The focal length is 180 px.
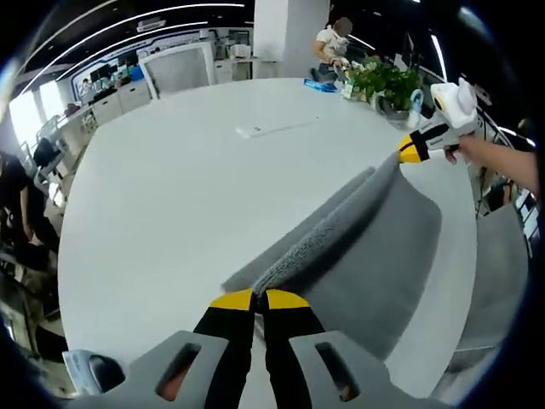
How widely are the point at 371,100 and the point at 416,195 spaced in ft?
2.066

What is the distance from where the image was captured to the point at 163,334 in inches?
4.94

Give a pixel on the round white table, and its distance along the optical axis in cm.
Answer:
(187, 187), 25.5 cm

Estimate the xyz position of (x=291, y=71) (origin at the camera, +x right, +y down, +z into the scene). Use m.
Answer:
(0.454, -2.403, 2.506)

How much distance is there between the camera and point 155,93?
809mm

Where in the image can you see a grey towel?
[375, 248]

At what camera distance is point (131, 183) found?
0.849 ft

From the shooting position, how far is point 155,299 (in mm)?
149

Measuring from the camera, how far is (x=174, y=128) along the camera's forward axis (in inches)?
15.56

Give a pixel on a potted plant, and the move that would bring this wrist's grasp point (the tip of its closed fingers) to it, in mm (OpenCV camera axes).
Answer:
[384,83], offset (519, -587, 393)

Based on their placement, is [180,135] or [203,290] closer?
[203,290]

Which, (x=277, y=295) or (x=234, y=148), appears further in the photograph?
(x=234, y=148)

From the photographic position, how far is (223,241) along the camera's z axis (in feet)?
0.666

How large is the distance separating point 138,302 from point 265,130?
1.287 ft

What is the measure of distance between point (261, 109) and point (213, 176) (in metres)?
0.321

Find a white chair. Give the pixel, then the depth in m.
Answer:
(180, 68), 0.703 m

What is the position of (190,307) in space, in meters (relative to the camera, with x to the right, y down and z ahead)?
(-0.076, 0.100, 0.150)

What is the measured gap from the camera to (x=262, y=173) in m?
0.283

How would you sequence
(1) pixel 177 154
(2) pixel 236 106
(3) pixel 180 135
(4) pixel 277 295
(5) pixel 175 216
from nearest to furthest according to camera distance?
(4) pixel 277 295 < (5) pixel 175 216 < (1) pixel 177 154 < (3) pixel 180 135 < (2) pixel 236 106

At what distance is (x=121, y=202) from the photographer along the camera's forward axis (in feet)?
0.756

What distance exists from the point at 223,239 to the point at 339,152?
0.287 meters
